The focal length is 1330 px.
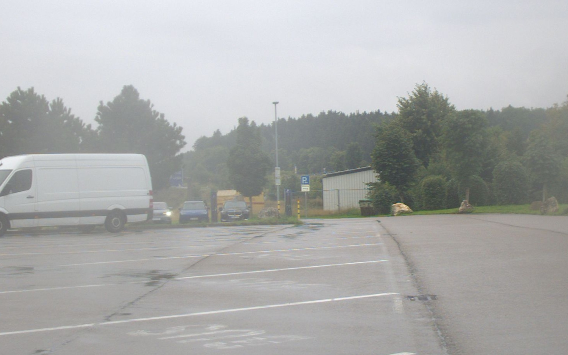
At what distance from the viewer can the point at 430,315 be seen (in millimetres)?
13022

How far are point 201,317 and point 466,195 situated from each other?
6556 centimetres

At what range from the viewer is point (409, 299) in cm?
1486

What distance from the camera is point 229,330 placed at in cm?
1212

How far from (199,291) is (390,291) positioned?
7.44 ft

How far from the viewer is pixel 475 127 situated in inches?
2760

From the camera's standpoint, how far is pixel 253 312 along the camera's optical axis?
44.9ft

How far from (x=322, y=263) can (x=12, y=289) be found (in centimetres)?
545

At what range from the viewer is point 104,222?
43.0m

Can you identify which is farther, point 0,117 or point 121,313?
point 0,117

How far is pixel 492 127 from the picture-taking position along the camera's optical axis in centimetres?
7050

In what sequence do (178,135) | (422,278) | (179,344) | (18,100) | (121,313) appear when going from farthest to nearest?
1. (178,135)
2. (18,100)
3. (422,278)
4. (121,313)
5. (179,344)

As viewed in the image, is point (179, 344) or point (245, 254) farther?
point (245, 254)

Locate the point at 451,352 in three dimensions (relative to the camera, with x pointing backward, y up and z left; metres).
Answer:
(-10.44, -1.37, -1.31)

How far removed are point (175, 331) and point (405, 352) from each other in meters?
2.55

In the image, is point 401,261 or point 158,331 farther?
point 401,261

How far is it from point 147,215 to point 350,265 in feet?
82.8

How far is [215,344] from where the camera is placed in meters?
11.1

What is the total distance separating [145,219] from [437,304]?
30418 millimetres

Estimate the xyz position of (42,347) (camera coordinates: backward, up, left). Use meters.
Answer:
(-11.04, -1.40, 2.01)

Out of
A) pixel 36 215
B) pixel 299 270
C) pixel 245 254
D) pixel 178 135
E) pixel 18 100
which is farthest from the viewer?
pixel 178 135

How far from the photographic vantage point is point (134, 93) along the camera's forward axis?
52.0m

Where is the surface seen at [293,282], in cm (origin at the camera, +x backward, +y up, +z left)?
(-1674, -132, -12)
